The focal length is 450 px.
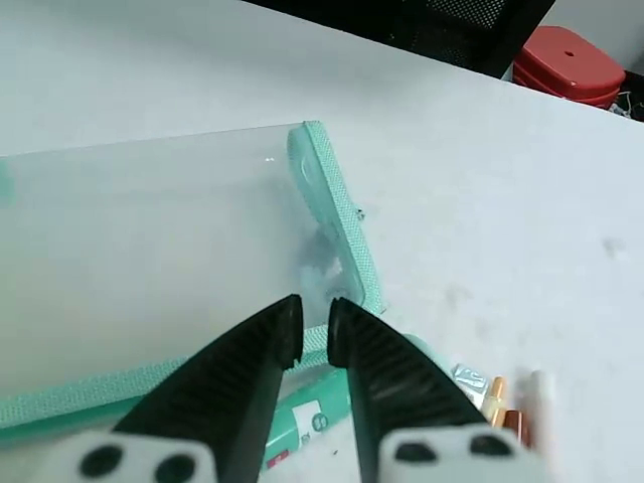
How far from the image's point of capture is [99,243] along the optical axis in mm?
228

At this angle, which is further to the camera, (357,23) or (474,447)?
(357,23)

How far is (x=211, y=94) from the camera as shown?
0.31 metres

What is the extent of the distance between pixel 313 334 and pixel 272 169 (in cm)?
12.8

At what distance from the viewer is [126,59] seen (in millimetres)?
317

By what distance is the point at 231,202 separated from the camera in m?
0.26

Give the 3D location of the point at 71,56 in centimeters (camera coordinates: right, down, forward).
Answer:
(-17.6, -12.5, 30.8)

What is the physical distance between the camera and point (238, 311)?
221mm

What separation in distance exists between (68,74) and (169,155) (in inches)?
3.85

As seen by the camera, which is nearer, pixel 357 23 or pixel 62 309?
pixel 62 309

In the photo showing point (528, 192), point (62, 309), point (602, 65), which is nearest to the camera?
point (62, 309)

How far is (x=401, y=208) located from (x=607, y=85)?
1.18 metres

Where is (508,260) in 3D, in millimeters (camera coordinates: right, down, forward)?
(107, 11, 276)

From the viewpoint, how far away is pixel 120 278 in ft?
0.72

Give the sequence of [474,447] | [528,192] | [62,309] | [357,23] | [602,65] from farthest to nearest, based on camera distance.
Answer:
1. [602,65]
2. [357,23]
3. [528,192]
4. [62,309]
5. [474,447]

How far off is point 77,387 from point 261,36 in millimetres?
296

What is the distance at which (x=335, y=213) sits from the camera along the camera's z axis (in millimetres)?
225

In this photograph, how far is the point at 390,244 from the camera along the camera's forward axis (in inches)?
10.45

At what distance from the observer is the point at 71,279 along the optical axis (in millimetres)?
214

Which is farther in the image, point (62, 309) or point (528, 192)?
point (528, 192)

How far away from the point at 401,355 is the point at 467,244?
183mm

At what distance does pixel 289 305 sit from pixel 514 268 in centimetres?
18.6

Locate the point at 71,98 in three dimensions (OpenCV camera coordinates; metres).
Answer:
(-0.163, -0.090, 0.285)
